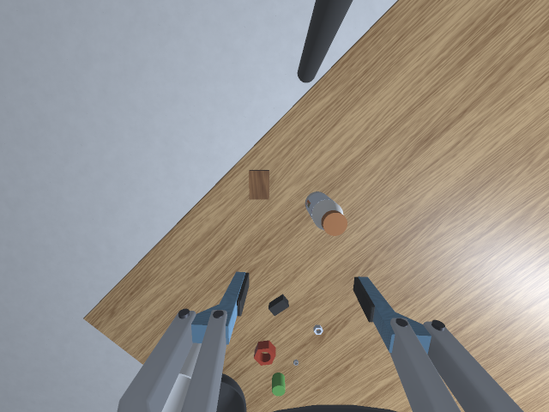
Please tell me the depth of the block near (259, 184) as seen from the camera.
approx. 38.2 cm
Given point (27, 268) and the cylinder near (278, 384), return the one farther from the camera.
point (27, 268)
How do the nut near (317, 331) and point (0, 142) compare, which is closer to the camera?
the nut near (317, 331)
